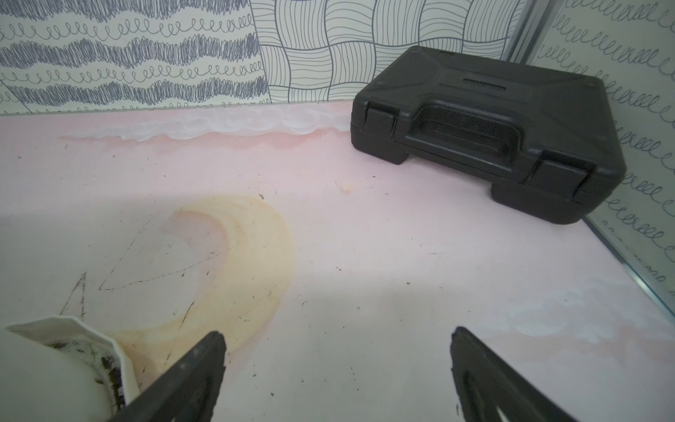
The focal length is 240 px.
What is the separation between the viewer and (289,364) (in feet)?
0.506

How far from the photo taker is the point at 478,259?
199 mm

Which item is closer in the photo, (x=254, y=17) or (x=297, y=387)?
(x=297, y=387)

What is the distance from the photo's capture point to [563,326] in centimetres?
16.5

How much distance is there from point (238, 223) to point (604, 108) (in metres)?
0.368

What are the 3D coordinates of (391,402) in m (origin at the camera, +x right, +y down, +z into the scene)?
(0.034, 0.109, 0.141)

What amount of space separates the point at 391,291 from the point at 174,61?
1.414 ft

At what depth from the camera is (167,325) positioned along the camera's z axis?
0.558 ft

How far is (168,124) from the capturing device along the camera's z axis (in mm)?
343

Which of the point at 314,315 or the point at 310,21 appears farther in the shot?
the point at 310,21

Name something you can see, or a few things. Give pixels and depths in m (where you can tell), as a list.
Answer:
- larger white pot [44,373]
- black plastic case [485,135]: 0.227 m

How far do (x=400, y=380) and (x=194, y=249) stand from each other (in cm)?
18.9

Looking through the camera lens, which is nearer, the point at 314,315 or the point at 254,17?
the point at 314,315

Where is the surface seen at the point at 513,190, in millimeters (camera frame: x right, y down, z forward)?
(165, -14, 217)

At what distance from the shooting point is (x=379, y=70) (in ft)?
1.262

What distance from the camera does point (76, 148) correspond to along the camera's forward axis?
0.313 meters

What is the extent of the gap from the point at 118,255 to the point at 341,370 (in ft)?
0.694

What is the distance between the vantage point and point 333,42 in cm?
35.4
